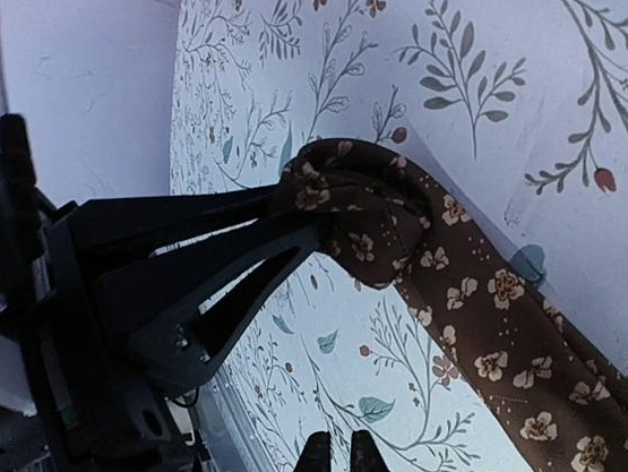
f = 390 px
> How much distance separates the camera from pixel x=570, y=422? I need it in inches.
Looks like 3.0 in.
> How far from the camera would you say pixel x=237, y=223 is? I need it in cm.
The depth is 12.2 cm.
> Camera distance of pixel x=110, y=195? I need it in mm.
Maybe 611 mm.
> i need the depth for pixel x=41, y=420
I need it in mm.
73 mm.
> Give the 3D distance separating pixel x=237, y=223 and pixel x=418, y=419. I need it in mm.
About 107 mm apart.
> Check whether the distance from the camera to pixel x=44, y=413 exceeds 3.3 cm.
yes
